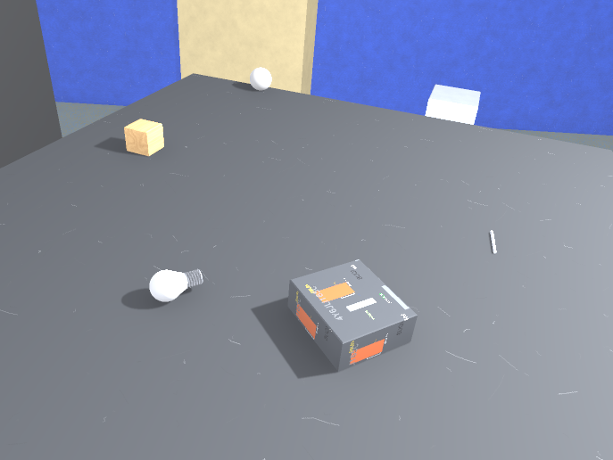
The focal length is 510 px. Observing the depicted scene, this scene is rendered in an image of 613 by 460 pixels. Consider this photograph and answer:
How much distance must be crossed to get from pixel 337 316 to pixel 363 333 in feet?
0.08

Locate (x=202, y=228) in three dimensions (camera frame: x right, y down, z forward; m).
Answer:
(-0.108, -0.001, 0.533)

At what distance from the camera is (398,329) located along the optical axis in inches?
15.66

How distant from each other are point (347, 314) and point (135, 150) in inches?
16.14

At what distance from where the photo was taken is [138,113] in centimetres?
78.5

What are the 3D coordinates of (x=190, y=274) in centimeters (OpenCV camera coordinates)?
(-10.0, 3.8, 43.8)

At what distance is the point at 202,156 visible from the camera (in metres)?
0.68

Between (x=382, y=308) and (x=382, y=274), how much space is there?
9.1 centimetres

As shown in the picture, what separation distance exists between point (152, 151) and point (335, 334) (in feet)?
1.34

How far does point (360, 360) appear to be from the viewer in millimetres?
393

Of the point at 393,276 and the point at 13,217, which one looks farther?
the point at 13,217

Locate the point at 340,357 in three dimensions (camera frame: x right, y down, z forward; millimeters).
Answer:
(25, 94, 377)

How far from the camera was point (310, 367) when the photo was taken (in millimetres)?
387

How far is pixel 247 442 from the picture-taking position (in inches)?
13.03

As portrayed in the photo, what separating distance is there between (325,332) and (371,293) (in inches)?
2.16

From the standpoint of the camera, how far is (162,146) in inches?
27.04

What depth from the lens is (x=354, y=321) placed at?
0.39 m

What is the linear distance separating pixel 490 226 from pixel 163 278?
367mm

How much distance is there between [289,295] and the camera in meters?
0.43
